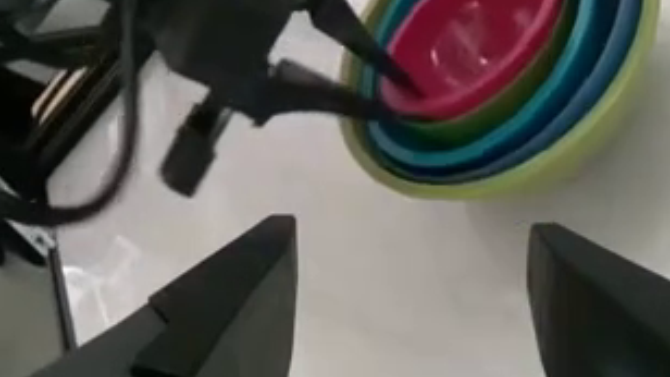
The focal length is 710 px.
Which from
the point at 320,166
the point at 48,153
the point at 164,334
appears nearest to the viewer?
the point at 164,334

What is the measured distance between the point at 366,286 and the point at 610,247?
0.156 m

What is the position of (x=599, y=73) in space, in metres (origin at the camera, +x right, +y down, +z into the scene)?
(0.112, -0.049, 0.293)

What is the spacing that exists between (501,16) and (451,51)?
0.032m

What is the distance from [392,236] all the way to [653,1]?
0.217 meters

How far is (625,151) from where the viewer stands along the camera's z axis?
0.360 meters

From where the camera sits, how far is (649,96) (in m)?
0.363

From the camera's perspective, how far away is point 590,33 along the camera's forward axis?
11.80 inches

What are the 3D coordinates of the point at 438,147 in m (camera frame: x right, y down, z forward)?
(0.050, -0.021, 0.342)

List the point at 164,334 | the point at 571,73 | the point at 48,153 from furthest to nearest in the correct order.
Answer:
the point at 48,153 → the point at 571,73 → the point at 164,334

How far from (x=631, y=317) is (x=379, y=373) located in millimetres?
348

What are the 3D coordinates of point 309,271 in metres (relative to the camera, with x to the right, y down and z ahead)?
(-0.017, 0.055, 0.486)

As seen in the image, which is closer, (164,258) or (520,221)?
(520,221)

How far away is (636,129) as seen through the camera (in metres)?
0.361

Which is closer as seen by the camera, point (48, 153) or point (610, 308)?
point (610, 308)

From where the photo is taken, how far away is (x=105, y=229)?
0.718 meters

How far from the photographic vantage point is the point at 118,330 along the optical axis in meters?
0.071

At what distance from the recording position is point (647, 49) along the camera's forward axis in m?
0.282

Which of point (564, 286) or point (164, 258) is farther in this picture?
point (164, 258)

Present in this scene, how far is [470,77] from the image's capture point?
0.363m

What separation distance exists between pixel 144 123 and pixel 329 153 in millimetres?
293

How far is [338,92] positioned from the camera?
33.7 cm

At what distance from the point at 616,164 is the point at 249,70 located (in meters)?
0.195
